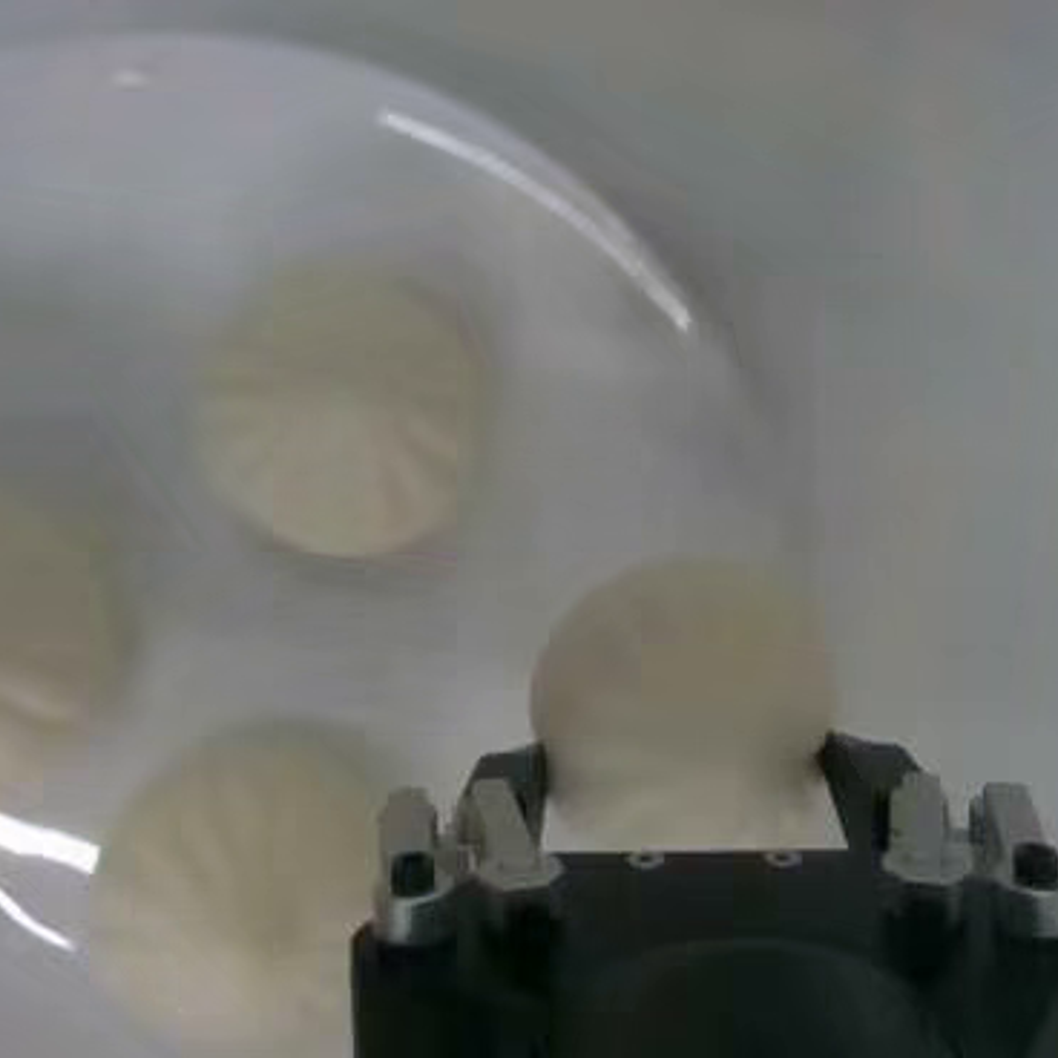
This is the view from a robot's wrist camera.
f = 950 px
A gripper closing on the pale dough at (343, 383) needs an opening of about 7.8 cm.
